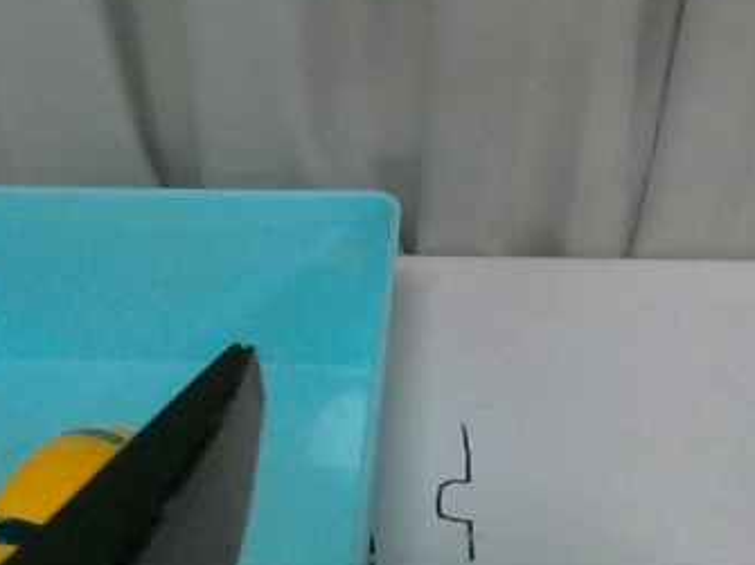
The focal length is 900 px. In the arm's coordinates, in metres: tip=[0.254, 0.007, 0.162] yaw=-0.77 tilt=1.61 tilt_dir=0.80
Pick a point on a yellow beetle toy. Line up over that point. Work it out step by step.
Yellow beetle toy: at (37, 494)
Spot straight below the gripper: below the image
Offset right in the image: about -0.158 m
Offset up in the image: about 0.162 m
Image right, in the arm's axes = (cos(yaw), sin(yaw)) = (cos(-0.77), sin(-0.77)) = (0.718, -0.696)
Image up, in the arm's axes = (-sin(yaw), cos(yaw)) = (0.696, 0.718)
Move = offset right * image right + offset up * image up = -0.158 * (0.718, -0.696) + 0.162 * (0.696, 0.718) = (-0.001, 0.226) m
New position = tip + move = (0.254, 0.007) + (-0.001, 0.226) = (0.253, 0.233) m
Length of the move = sqrt((-0.001)^2 + 0.226^2) = 0.226 m
Lined up before moving (within 0.02 m)? 0.226 >= 0.02, so no
